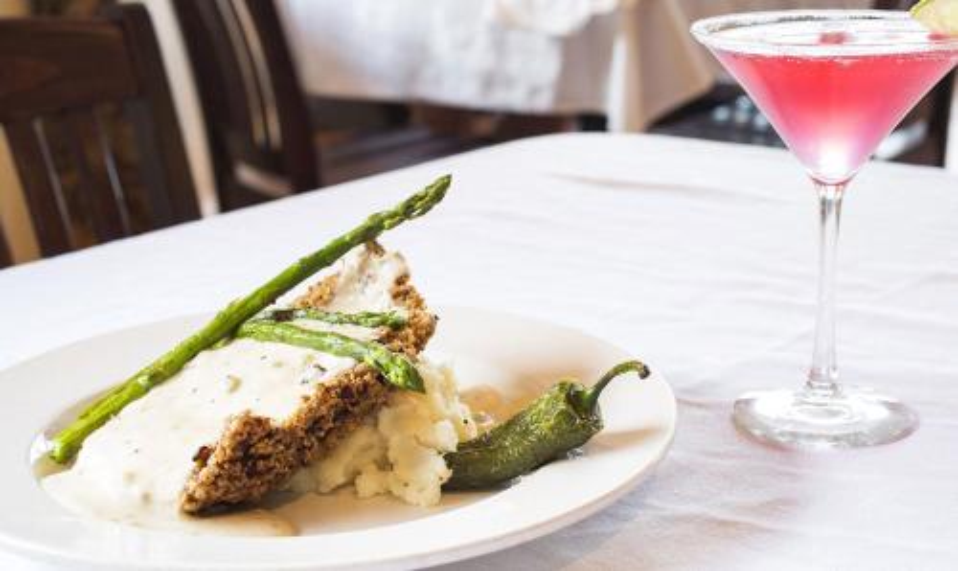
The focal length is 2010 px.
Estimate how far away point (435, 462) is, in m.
0.73
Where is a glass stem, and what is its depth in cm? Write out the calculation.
Location: (826, 294)
Opposite edges: (822, 397), (830, 184)
Apparent span = √((830 - 822)² + (397 - 184)²) = 213 px
Real span ≈ 8.6 cm
Depth = focal length × real span / apparent span = 2010 × 8.6 / 213 = 81.2 cm
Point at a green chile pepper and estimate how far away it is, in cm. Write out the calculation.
Location: (533, 433)
Opposite edges: (443, 487), (646, 368)
Apparent span = √((646 - 443)² + (487 - 368)²) = 235 px
Real span ≈ 8.6 cm
Depth = focal length × real span / apparent span = 2010 × 8.6 / 235 = 73.6 cm
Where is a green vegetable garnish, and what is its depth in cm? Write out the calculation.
Location: (238, 317)
Opposite edges: (50, 451), (449, 179)
Apparent span = √((449 - 50)² + (451 - 179)²) = 483 px
Real span ≈ 19.1 cm
Depth = focal length × real span / apparent span = 2010 × 19.1 / 483 = 79.5 cm
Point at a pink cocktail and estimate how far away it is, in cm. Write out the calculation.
Location: (836, 100)
Opposite edges: (755, 102), (951, 68)
Apparent span = √((951 - 755)² + (102 - 68)²) = 199 px
Real span ≈ 8.0 cm
Depth = focal length × real span / apparent span = 2010 × 8.0 / 199 = 80.8 cm
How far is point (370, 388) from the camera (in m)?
0.74
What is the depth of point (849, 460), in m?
0.77
